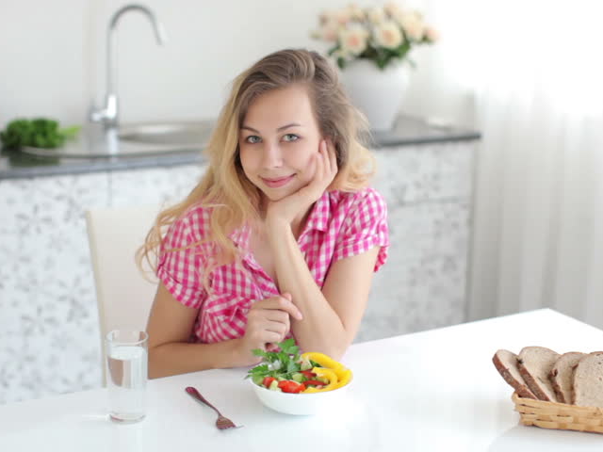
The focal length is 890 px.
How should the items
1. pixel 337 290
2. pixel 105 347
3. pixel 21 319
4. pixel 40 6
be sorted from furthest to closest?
1. pixel 40 6
2. pixel 21 319
3. pixel 337 290
4. pixel 105 347

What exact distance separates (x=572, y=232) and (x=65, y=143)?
1542mm

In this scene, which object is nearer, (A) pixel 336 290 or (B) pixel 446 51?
(A) pixel 336 290

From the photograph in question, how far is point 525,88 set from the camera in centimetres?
285

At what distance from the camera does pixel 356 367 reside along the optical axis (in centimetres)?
142

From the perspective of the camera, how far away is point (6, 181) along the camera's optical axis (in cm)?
226

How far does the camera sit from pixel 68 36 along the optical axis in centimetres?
283

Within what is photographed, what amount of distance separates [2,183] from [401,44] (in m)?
1.34

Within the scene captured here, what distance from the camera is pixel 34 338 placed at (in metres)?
2.37

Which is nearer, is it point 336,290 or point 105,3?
point 336,290

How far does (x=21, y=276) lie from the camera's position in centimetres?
232

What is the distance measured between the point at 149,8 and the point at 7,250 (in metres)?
1.03

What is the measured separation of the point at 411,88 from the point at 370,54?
1.42 ft

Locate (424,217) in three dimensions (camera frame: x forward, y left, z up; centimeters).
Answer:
(291, -40, 3)

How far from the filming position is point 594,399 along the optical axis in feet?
4.13

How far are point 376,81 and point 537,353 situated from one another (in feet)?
5.44

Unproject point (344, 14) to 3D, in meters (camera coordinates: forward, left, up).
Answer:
(2.86, -0.14, 0.68)

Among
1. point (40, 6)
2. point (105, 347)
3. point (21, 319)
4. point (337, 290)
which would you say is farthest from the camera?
point (40, 6)

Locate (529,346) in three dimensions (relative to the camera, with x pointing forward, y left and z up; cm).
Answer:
(147, -37, -20)

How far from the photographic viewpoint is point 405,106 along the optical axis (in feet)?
11.0

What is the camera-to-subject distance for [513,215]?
2978mm

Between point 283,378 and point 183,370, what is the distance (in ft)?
1.07

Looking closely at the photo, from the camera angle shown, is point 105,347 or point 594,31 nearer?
point 105,347
